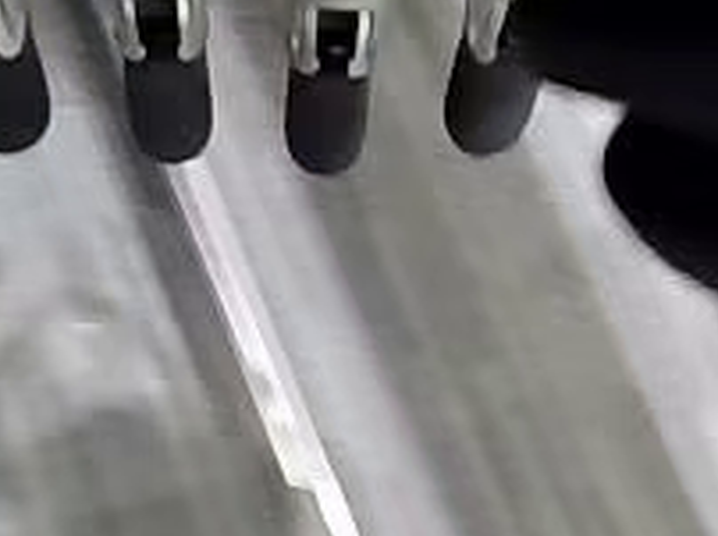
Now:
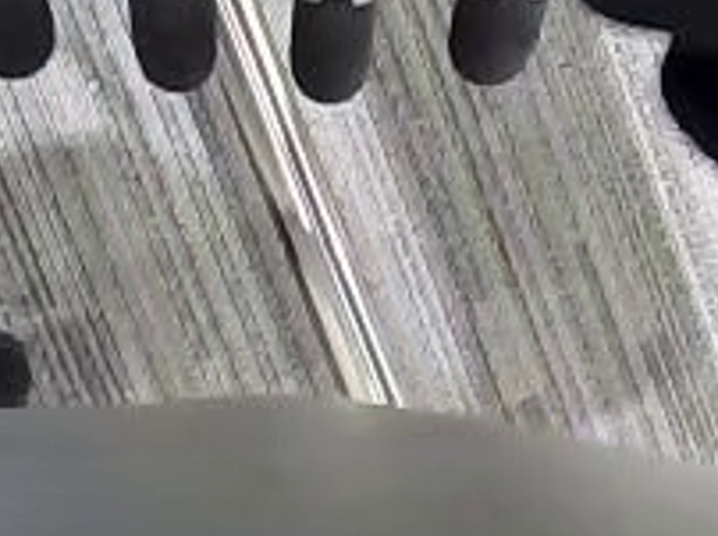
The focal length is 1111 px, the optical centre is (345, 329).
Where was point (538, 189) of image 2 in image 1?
[547, 432]
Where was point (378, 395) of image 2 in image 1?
out of view
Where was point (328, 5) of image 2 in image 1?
moved
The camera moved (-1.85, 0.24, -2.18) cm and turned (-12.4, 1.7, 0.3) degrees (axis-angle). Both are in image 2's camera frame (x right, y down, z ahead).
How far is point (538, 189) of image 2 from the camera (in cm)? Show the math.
In image 1: (547, 432)
Lens distortion: small
Corrected for the turn = (547, 432) rotated by (12.4, -1.7, -0.3) degrees = (514, 190)
Disparity in x = 514 - 538 = -24 px
Pixels from centre = 514 - 345 = 169 px
Depth = (focal length × move right - pixels from centre × move ahead) / disparity = (1111 × (-1.85) - 169 × (-2.18)) / (-24) = (-2055.35 - (-368.42)) / (-24) = -1686.93 / (-24) = 70.3 cm
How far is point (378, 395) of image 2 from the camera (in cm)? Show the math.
In image 1: out of view, so can't triangulate
Depth by eye ≈ 65.6 cm
